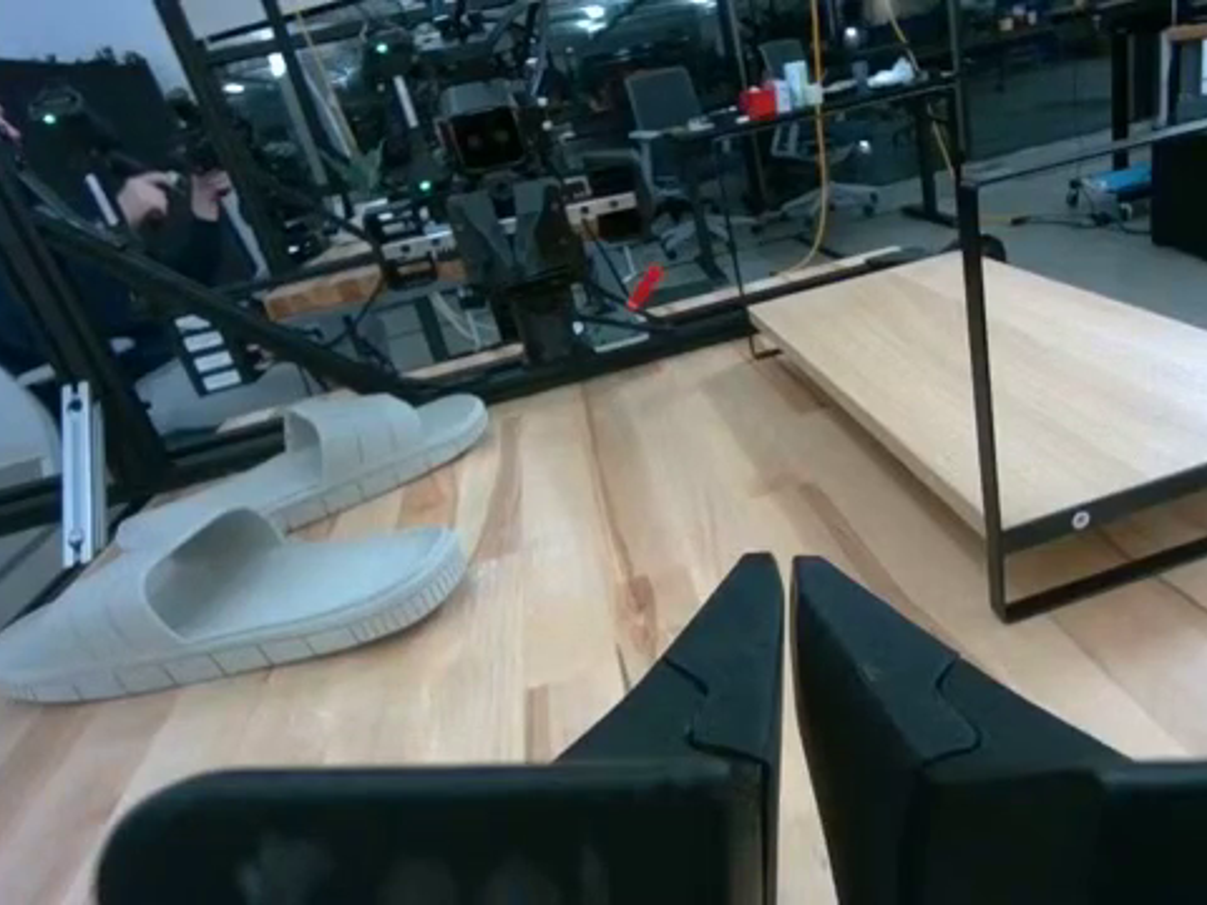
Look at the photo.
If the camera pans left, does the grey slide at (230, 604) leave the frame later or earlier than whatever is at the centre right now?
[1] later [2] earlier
[1]
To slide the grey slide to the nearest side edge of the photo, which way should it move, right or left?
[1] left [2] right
[1]
